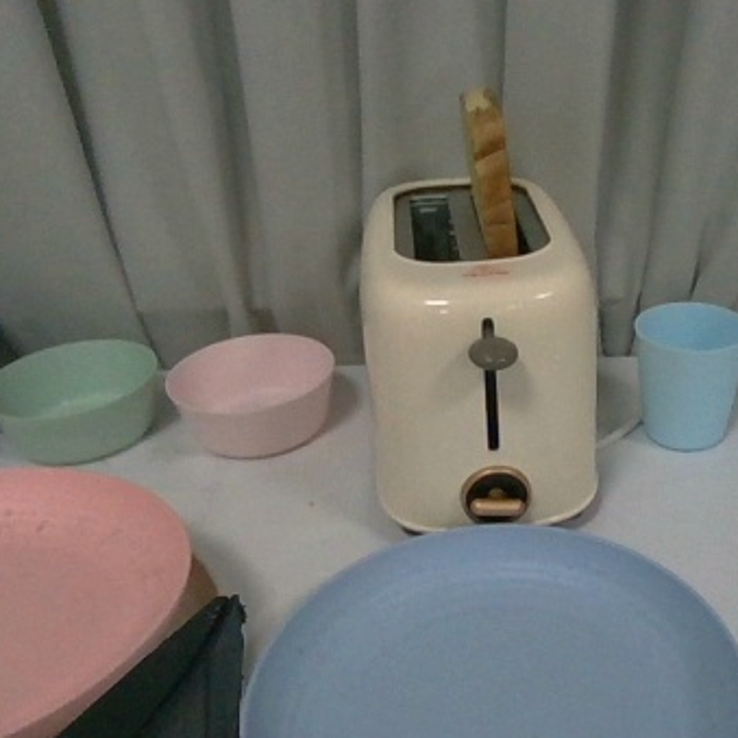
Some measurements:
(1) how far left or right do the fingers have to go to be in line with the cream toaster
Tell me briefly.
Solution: Something like 0.7 inches left.
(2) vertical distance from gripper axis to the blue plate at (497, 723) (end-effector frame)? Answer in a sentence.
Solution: Go 10.0 inches down.
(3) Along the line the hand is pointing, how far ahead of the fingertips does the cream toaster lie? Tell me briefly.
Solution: 12.6 inches ahead.
